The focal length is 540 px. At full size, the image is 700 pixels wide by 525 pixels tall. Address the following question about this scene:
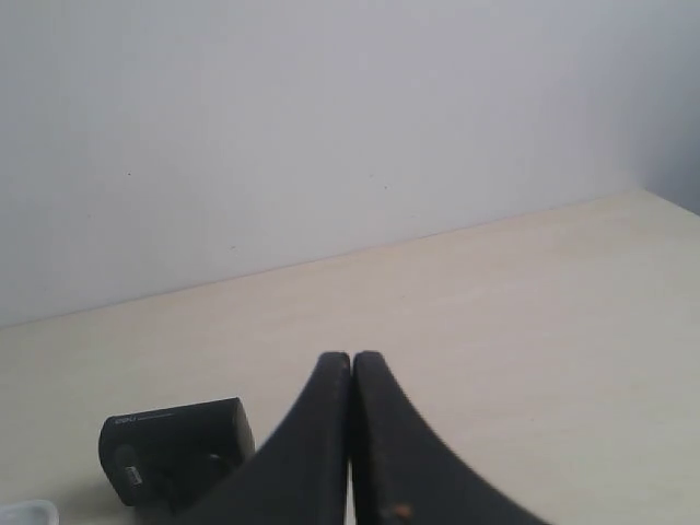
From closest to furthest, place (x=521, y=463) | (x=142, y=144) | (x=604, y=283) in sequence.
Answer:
(x=521, y=463) → (x=604, y=283) → (x=142, y=144)

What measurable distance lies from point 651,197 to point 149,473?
2.105 feet

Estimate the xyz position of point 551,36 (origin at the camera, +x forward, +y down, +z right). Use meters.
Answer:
(0.608, -0.228, 0.227)

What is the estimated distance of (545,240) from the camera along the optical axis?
2.100 feet

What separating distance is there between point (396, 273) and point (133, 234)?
338mm

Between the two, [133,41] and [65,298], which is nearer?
[133,41]

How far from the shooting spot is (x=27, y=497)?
0.428m

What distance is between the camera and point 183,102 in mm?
621

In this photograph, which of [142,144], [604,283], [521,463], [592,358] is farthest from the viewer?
[142,144]

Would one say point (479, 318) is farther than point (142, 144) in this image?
No

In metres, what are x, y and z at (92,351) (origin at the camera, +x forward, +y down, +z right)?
(0.619, 0.127, -0.292)

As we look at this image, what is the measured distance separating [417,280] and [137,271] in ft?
1.219

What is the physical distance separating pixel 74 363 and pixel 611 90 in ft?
2.270

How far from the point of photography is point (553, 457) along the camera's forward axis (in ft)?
1.191

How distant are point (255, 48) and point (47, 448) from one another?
444 mm

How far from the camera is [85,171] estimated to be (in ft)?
2.129

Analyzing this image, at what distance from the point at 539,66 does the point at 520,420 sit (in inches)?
16.23

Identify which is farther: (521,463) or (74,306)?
(74,306)

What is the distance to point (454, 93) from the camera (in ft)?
2.080

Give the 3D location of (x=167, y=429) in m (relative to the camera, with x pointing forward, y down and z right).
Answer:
(0.360, 0.125, -0.120)

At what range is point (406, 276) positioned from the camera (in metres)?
0.627

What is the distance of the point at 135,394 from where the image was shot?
524mm

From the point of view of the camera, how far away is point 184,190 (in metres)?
0.669
